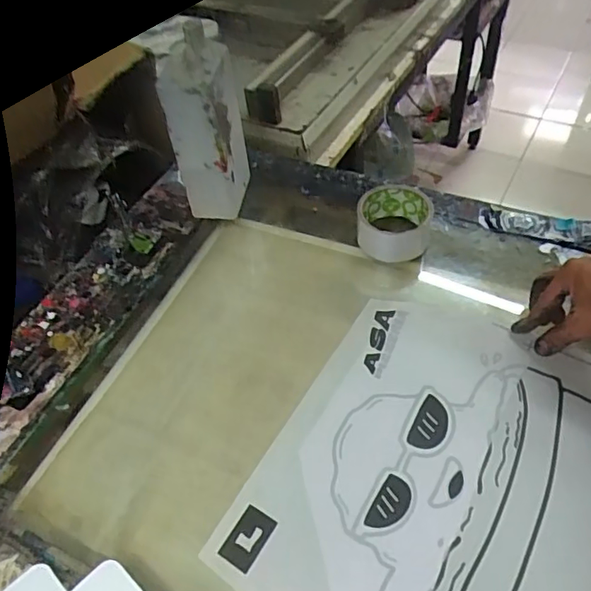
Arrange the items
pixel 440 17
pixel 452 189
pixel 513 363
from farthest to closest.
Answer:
pixel 452 189
pixel 440 17
pixel 513 363

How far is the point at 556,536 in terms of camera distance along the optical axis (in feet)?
1.393

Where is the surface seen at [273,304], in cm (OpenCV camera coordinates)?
(-2.6, 1.1, 63.5)

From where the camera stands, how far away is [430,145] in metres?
1.787

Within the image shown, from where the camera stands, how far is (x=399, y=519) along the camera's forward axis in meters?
0.438

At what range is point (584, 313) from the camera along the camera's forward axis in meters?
0.459

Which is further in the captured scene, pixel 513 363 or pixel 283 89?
pixel 283 89

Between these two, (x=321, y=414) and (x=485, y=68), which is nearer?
(x=321, y=414)

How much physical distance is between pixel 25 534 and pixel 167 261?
32.5cm

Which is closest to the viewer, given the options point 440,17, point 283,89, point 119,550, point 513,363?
point 119,550

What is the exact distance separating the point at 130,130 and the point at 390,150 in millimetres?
876

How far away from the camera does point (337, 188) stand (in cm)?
69.6

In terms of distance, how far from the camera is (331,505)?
0.448 metres

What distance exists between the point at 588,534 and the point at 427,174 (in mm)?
1601

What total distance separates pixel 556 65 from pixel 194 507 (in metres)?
2.348

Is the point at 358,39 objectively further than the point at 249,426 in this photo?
Yes

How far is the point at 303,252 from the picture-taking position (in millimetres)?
677

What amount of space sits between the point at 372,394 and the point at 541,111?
2110 millimetres

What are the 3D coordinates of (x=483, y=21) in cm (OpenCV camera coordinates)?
(49.5, -71.9, 135.8)

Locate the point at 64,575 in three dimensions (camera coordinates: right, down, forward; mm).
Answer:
(-192, 233, 431)

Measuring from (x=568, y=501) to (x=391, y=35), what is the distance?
83.0 centimetres

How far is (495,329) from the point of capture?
1.783 ft

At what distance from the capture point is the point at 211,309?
0.627m
